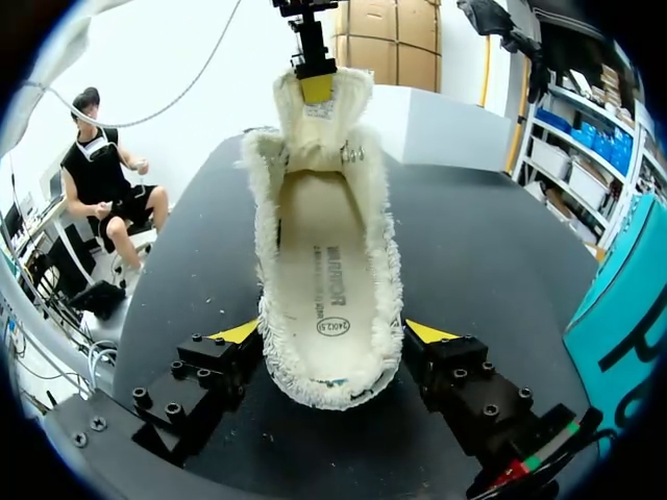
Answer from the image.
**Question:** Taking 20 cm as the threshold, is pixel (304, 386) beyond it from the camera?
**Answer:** No.

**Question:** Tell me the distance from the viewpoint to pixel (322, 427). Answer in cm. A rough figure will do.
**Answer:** 9 cm.

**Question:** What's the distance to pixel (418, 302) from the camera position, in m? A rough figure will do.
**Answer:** 0.15 m.

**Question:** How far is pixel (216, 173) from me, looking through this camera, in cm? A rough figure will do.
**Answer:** 34 cm.

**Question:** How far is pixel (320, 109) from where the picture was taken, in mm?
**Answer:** 151 mm.

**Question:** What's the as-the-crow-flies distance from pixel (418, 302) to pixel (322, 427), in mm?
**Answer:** 106 mm.

